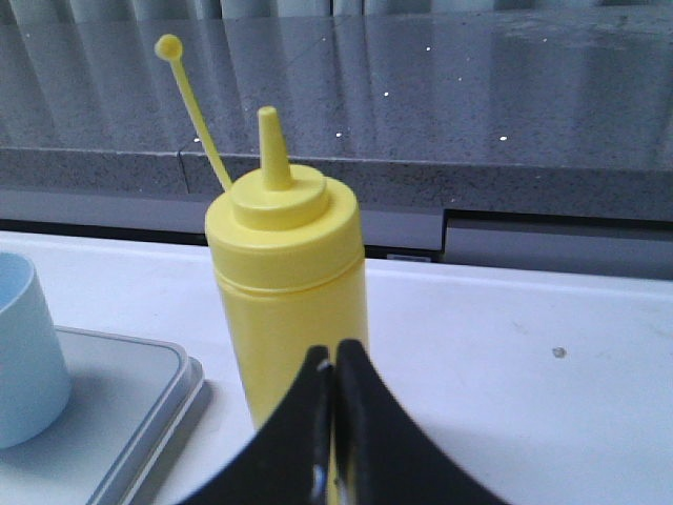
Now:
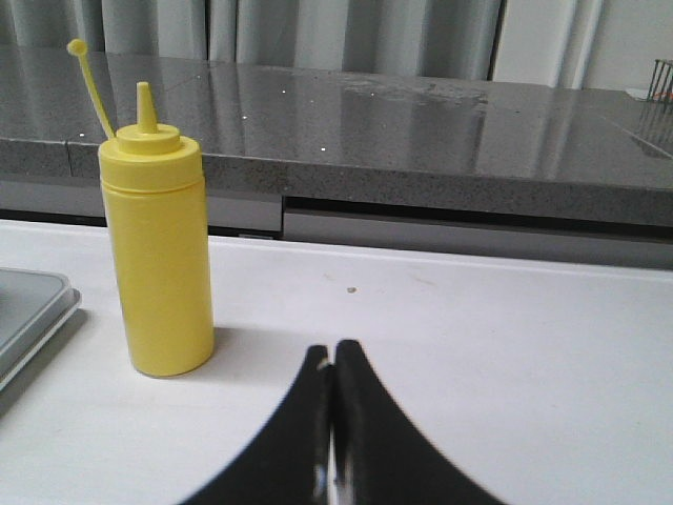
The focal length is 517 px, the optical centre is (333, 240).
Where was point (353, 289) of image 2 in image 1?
[562, 352]
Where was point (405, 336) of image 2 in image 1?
[666, 449]
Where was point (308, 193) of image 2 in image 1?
[485, 204]
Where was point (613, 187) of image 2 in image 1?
out of view
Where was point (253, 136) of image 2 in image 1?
[402, 123]
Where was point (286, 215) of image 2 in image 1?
[450, 230]
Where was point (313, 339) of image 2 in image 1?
[520, 450]
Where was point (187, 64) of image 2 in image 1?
[310, 24]
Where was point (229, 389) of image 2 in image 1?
out of view
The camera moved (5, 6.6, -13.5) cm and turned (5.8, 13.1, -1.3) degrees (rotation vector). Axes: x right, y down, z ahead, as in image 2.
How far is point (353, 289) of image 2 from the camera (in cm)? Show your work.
Same point in image 1: (562, 352)
Lens distortion: small
Corrected for the turn = (562, 352) rotated by (-5.8, -13.1, 1.3) degrees = (433, 402)
Shift in y = 402 - 289 = 113 px
Pixels from centre = 402 - 240 = 162 px
Depth = (focal length × move down - pixels from centre × move ahead) / shift = (517 × 6.6 - 162 × (-13.5)) / 113 = (3412.2 - (-2187)) / 113 = 5599.2 / 113 = 49.6 cm
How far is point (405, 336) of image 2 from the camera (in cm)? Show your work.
Same point in image 1: (666, 449)
Lens distortion: small
Corrected for the turn = (666, 449) rotated by (-5.8, -13.1, 1.3) degrees = (524, 491)
Shift in y = 491 - 336 = 155 px
Pixels from centre = 491 - 240 = 251 px
Depth = (focal length × move down - pixels from centre × move ahead) / shift = (517 × 6.6 - 251 × (-13.5)) / 155 = (3412.2 - (-3388.5)) / 155 = 6800.7 / 155 = 43.9 cm
